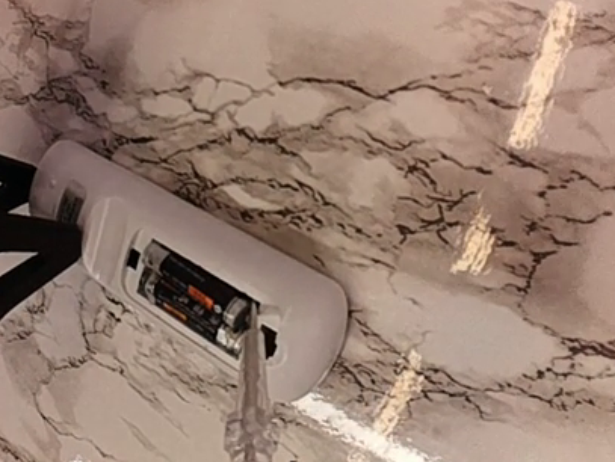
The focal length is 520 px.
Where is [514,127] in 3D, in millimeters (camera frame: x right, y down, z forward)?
(60, -29, 141)

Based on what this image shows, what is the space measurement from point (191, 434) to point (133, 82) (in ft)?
0.468

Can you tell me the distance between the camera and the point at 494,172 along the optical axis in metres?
0.145

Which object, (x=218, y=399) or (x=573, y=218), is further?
(x=218, y=399)

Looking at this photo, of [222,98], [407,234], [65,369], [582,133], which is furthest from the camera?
[65,369]

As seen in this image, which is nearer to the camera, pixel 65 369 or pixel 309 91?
pixel 309 91

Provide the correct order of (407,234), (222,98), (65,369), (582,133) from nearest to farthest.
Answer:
1. (582,133)
2. (407,234)
3. (222,98)
4. (65,369)

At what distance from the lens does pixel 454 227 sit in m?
0.151

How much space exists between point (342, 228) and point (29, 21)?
18.4 centimetres

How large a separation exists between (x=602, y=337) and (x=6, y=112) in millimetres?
268

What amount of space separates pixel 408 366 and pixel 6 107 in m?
0.219

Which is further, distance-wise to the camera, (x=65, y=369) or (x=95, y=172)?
(x=65, y=369)

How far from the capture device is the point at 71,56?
20.4 cm

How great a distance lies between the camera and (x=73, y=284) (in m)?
0.213

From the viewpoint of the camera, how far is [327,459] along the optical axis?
0.567ft

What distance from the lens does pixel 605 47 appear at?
0.128m

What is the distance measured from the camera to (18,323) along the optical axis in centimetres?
23.3

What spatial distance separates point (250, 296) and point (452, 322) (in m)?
0.062

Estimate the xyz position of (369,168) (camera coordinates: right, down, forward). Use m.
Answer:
(0.019, -0.019, 0.159)

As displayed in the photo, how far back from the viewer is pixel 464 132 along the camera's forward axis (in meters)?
0.147

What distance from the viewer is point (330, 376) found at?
6.69 inches

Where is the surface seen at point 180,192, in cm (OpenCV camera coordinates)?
(-4.6, -1.4, 18.7)

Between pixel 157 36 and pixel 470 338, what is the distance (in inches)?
6.09
